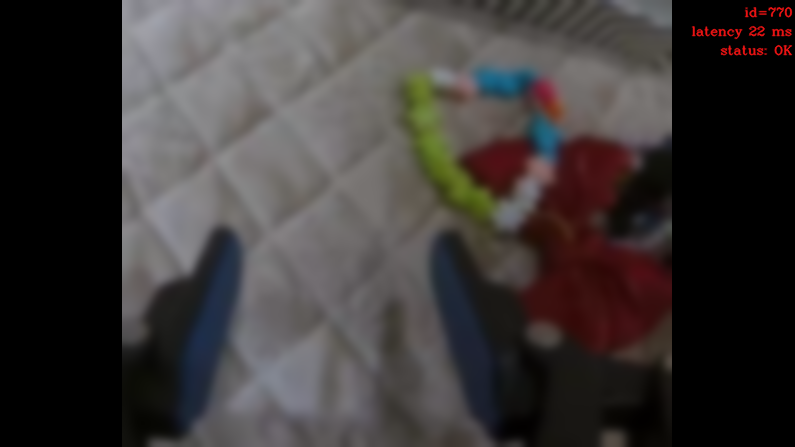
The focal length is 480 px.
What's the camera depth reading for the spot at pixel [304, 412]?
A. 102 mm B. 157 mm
B. 157 mm
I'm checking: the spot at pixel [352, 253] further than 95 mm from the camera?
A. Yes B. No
A. Yes
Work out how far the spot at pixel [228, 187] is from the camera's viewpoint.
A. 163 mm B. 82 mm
A. 163 mm
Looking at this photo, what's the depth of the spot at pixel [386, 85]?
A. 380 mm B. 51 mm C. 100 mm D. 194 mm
D. 194 mm
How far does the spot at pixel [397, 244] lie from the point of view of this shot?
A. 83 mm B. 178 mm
B. 178 mm
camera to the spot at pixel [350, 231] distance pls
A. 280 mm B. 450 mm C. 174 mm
C. 174 mm
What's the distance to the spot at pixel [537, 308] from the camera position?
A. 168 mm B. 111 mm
A. 168 mm
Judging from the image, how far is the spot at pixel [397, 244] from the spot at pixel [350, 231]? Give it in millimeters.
18 mm
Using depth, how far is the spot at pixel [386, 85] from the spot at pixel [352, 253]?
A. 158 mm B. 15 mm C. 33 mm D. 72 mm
D. 72 mm
